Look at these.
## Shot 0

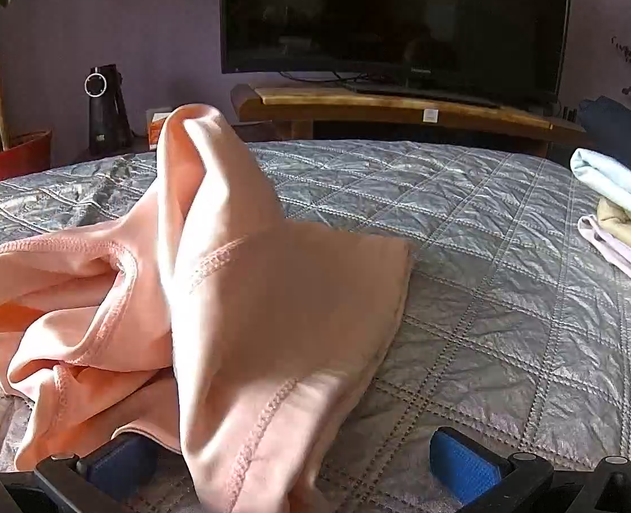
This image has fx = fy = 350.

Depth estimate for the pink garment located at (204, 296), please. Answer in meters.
0.095 metres
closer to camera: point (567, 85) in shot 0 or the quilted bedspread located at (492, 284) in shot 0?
The quilted bedspread located at (492, 284) in shot 0
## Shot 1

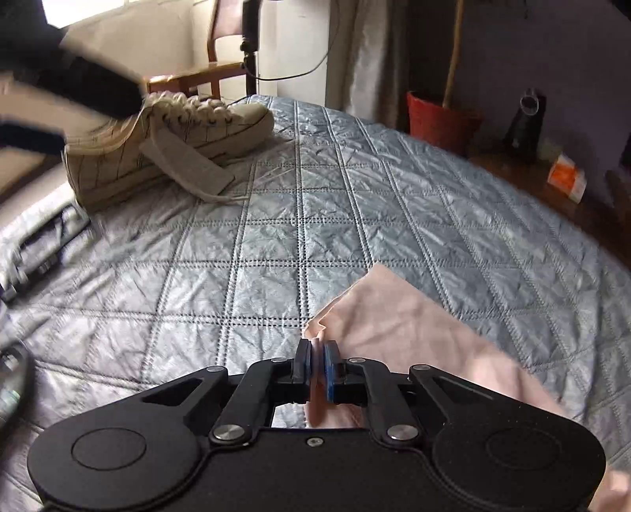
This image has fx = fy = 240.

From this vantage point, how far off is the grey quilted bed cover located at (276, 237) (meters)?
0.182 metres
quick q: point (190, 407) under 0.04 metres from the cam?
No
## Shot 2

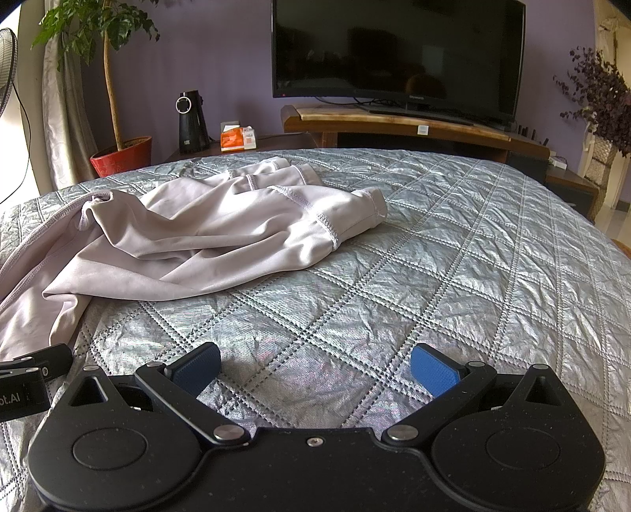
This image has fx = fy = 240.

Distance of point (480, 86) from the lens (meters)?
0.643 metres
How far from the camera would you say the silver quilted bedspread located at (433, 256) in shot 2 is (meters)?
0.209 metres
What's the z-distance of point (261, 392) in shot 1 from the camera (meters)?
0.073 metres
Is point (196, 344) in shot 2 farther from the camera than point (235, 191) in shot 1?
No
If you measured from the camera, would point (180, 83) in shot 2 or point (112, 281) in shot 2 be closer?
Point (112, 281) in shot 2
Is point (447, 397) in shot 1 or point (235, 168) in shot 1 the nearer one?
Point (447, 397) in shot 1
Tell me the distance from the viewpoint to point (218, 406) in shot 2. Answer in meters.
0.109 metres
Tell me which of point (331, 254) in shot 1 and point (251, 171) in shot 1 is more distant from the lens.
Point (251, 171) in shot 1
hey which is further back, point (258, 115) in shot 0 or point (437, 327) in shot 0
Point (258, 115) in shot 0
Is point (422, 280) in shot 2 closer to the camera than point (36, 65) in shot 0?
Yes
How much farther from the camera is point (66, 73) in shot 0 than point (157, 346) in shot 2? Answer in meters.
0.671 metres
